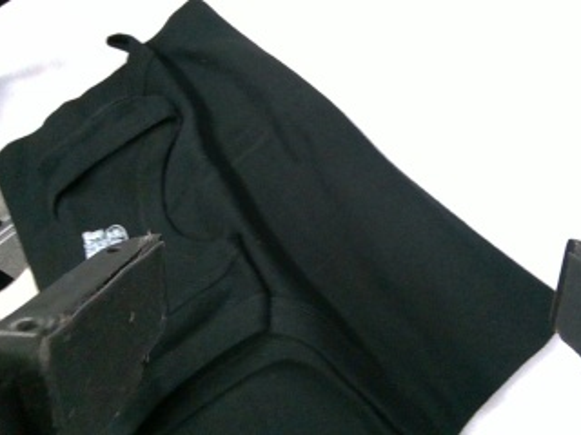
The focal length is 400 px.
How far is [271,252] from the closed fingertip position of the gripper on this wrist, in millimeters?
98

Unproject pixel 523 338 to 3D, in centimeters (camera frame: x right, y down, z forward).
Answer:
(10.2, 5.3, 16.5)

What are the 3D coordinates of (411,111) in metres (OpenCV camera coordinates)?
(0.074, -0.065, 0.238)

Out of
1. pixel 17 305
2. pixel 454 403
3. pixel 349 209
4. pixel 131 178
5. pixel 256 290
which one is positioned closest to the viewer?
pixel 454 403

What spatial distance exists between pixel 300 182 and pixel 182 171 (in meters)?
0.076

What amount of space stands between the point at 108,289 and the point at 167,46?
320 mm

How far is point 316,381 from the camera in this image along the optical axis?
7.07 inches

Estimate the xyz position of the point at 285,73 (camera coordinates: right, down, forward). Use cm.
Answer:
(-0.3, -10.1, 27.7)

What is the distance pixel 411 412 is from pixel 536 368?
0.057 meters

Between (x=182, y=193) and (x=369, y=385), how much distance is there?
0.511 ft

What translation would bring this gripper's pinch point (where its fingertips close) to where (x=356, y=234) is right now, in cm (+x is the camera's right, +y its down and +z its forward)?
(1.9, 0.3, 9.8)

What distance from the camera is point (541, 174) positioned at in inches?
7.72

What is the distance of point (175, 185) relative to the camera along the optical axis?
10.03 inches

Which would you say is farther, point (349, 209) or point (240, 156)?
point (240, 156)

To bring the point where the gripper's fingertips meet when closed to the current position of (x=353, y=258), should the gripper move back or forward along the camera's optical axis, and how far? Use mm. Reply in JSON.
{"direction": "forward", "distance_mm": 93}

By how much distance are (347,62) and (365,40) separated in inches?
0.89

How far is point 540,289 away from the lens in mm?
171

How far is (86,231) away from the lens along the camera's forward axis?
251 millimetres

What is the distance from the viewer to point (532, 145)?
0.204m

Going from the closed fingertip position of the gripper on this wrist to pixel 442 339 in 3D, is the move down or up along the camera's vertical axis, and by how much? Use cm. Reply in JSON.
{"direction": "down", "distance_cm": 4.9}

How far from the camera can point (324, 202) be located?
8.80 inches

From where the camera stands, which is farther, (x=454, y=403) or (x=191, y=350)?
(x=191, y=350)

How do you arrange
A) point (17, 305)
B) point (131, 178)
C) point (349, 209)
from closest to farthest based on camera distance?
point (349, 209) < point (131, 178) < point (17, 305)

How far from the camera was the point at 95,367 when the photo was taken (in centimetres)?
6.7

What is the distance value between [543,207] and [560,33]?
0.121 meters

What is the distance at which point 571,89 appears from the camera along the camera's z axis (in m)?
0.211

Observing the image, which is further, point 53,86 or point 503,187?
point 53,86
